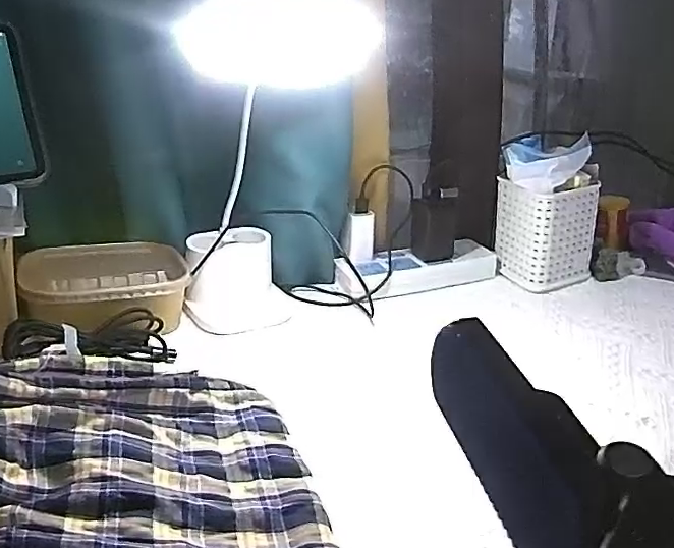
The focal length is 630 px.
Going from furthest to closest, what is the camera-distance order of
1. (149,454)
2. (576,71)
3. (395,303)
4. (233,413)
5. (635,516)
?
(576,71) → (395,303) → (233,413) → (149,454) → (635,516)

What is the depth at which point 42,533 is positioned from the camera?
0.938 feet

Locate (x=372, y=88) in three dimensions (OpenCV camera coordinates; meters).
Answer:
(0.040, -0.190, 0.630)

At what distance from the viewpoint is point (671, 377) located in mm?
512

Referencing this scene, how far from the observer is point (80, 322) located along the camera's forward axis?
1.728 ft

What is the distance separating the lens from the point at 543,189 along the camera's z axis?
0.651 meters

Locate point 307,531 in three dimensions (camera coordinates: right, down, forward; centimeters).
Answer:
(-0.9, 14.9, 34.0)

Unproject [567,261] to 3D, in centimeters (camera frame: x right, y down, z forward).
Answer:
(26.8, -0.4, 68.7)

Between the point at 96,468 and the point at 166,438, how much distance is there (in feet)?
0.192

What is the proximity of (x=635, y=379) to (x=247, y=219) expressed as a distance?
1.385ft

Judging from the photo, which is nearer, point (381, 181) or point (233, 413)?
point (233, 413)

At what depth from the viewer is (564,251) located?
68.0 cm

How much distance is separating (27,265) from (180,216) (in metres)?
0.166

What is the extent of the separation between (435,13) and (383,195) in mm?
241

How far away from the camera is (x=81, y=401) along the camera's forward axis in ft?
1.209

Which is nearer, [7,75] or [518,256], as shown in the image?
[7,75]

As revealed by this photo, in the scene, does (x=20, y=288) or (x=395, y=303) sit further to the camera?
(x=395, y=303)

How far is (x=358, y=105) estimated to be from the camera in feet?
2.073

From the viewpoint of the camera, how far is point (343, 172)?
640mm

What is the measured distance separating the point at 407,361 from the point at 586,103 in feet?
1.508

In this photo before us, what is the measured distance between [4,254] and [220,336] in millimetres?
217

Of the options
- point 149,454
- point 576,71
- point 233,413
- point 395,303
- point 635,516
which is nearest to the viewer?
point 635,516

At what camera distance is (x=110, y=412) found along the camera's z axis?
14.63 inches
